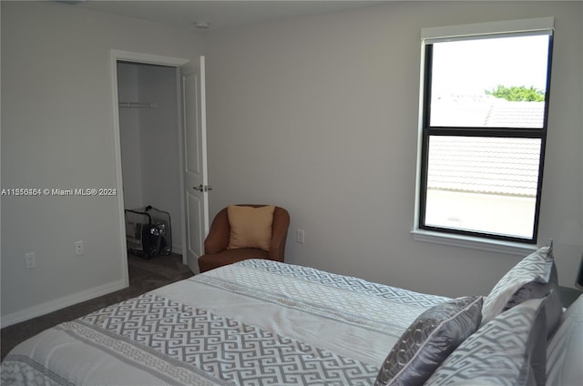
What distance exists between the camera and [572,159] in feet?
9.12

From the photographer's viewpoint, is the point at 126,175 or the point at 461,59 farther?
the point at 126,175

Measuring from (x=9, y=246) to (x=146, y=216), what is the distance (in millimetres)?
1738

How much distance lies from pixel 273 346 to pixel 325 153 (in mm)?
2282

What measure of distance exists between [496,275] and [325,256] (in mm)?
1357

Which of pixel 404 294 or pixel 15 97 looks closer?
pixel 404 294

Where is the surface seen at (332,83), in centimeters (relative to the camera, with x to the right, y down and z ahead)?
(33, -88, 363)

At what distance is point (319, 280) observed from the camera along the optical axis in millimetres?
2344

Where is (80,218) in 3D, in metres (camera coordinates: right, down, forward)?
(-1.70, 0.21, 3.64)

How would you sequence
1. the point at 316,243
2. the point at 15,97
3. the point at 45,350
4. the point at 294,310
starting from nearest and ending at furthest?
the point at 45,350
the point at 294,310
the point at 15,97
the point at 316,243

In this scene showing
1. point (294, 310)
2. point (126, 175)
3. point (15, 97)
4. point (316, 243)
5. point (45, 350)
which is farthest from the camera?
point (126, 175)

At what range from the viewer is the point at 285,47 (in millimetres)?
3852

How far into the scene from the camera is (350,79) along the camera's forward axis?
3.54 metres

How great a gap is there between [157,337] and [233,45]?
3.11 m

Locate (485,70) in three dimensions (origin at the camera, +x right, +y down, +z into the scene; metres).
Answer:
(1.33, -0.84, 3.09)

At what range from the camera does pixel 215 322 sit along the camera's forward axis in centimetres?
186

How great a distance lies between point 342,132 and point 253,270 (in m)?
1.57

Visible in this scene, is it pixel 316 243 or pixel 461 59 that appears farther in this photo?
pixel 316 243

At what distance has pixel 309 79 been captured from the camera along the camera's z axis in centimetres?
375

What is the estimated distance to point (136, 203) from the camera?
533cm

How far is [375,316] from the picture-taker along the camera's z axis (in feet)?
6.25

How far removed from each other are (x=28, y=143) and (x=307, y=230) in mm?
2262

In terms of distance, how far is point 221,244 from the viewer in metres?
3.76
